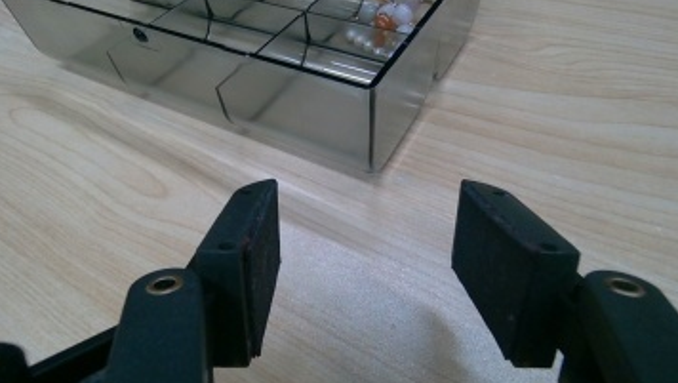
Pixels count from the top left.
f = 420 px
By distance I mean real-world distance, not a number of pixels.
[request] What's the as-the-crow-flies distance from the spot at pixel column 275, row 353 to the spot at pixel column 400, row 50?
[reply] 93 mm
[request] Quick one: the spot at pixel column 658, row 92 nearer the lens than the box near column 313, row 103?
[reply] no
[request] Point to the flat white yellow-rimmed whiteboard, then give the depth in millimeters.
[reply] I'd need a view that shows the flat white yellow-rimmed whiteboard, and this one doesn't.
